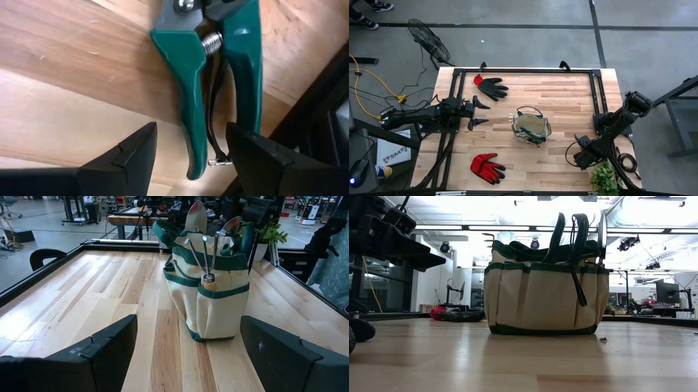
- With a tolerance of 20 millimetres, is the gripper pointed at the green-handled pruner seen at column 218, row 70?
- No.
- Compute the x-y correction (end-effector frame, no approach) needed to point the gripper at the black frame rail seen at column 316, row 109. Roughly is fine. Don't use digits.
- Right: eighty-four millimetres and up: seven millimetres.
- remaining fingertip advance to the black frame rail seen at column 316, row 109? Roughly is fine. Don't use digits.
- Sixteen millimetres.
